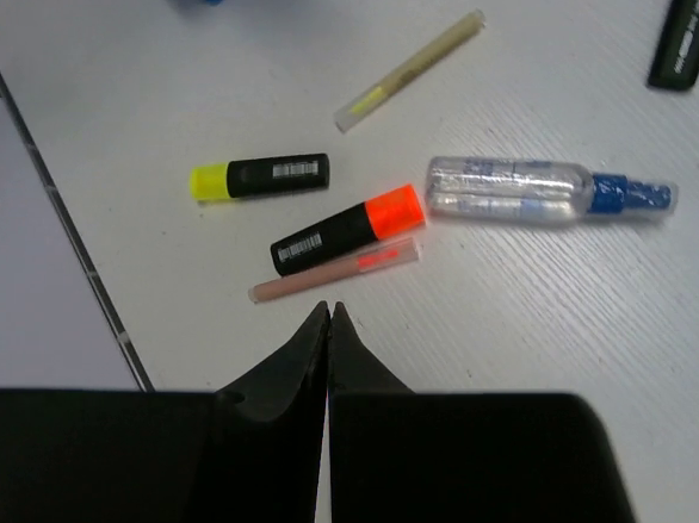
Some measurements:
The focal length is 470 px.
how about the surface at (345, 49), is it farther than 58 cm from the camera
Write 1 for yes and 0 for no.

0

Where along the depth axis is the surface at (353, 418), counting from the camera? No need to be exact.

3 cm

How far off is the surface at (591, 187) from whoever took this picture? No need to be exact.

25 cm

camera to the surface at (315, 335) distance pls
No need to be exact.

11 cm

What's the z-distance of the surface at (175, 285) from the camera? No need to be exact.

35 cm

